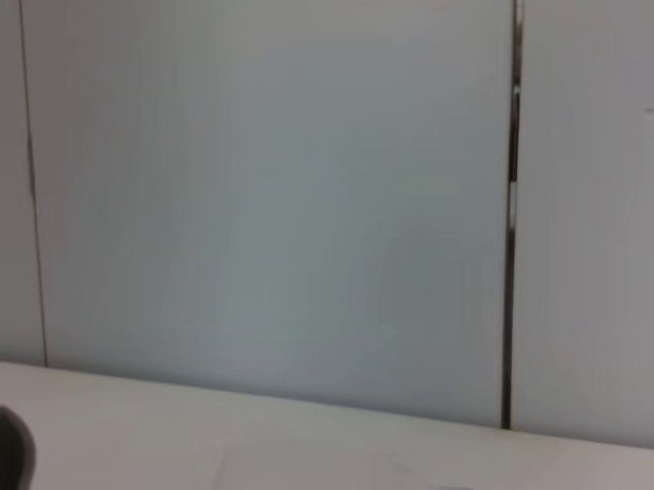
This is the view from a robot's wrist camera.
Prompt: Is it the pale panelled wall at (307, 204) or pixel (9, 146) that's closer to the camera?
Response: That's the pale panelled wall at (307, 204).

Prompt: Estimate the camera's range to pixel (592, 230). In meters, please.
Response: Roughly 0.392 m from the viewpoint.

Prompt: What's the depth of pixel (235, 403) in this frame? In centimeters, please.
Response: Around 47.5 cm.

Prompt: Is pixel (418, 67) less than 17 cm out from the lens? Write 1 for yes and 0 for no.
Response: 0

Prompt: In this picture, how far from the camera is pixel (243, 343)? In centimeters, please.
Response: Pixel (243, 343) sits about 48.9 cm away.

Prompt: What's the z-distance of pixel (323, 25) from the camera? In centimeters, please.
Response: Pixel (323, 25) sits about 42.5 cm away.

